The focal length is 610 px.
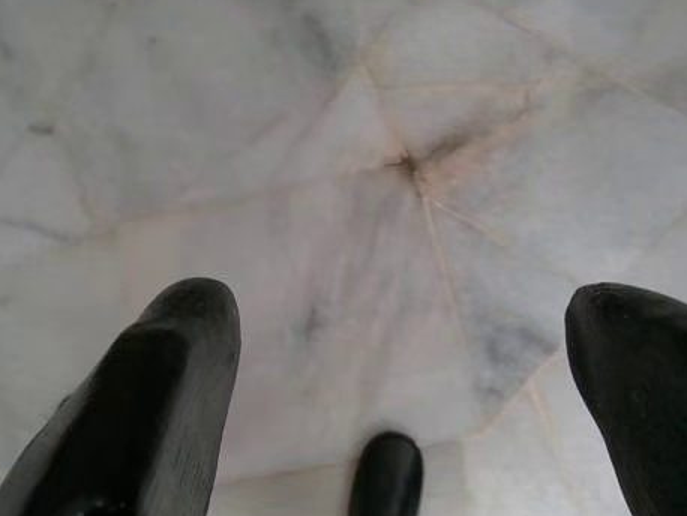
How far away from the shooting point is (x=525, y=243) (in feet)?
2.24

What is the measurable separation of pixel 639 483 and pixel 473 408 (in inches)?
23.53

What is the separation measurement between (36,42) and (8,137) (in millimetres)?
138

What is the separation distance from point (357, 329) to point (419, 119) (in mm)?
256

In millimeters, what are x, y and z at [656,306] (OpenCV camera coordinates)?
(43, 7, 85)

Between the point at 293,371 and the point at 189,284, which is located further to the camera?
the point at 293,371

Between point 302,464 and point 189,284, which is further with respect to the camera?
point 302,464

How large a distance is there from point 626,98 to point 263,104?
421mm

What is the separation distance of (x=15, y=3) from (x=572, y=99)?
0.74m

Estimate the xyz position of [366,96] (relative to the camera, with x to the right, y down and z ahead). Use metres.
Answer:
(0.027, -0.192, 0.728)

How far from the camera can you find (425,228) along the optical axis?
0.69 metres

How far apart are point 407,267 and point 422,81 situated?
0.738 ft

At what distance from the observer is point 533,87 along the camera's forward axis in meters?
0.72

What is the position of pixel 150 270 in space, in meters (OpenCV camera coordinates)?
(-0.228, 0.016, 0.706)

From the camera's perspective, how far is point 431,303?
2.224 feet

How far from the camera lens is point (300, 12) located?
2.489ft

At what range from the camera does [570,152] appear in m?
0.70

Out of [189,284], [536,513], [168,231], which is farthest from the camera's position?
[168,231]

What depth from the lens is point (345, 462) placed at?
25.62 inches

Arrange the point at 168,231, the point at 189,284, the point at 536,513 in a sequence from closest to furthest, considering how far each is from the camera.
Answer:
the point at 189,284, the point at 536,513, the point at 168,231

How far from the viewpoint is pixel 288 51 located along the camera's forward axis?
749 mm

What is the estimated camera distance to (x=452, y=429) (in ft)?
2.14

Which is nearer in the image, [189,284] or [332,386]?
[189,284]
